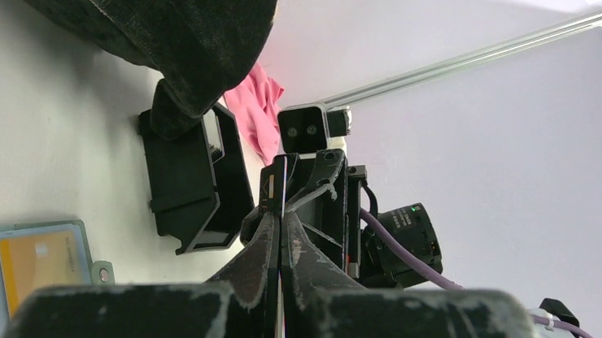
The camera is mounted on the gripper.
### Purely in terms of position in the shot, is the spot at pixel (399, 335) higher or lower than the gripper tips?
lower

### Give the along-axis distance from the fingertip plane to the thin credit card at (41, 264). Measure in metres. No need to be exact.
about 0.02 m

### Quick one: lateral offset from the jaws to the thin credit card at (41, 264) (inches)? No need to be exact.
left 6 in

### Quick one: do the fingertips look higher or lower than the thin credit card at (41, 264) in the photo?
higher

